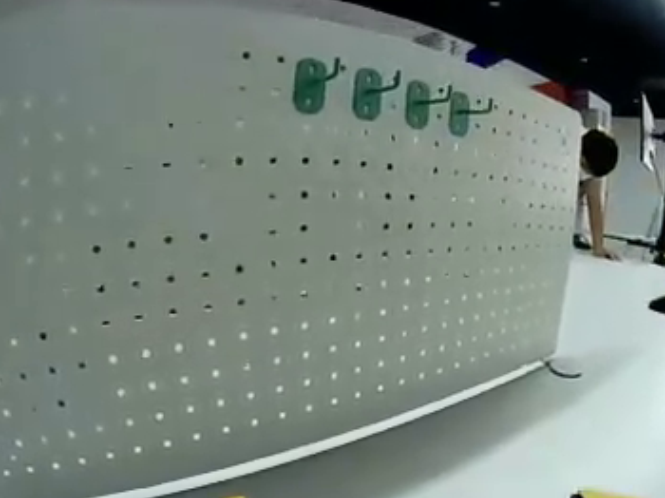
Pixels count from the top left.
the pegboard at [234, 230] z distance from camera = 11.2 inches
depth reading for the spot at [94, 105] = 8.8 inches
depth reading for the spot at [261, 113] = 11.0 inches
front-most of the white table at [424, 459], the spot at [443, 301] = the white table at [424, 459]
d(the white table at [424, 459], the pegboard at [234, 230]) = 10.2 inches
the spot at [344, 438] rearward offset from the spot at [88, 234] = 5.1 inches
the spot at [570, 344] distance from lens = 22.8 inches
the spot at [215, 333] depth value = 11.3 inches
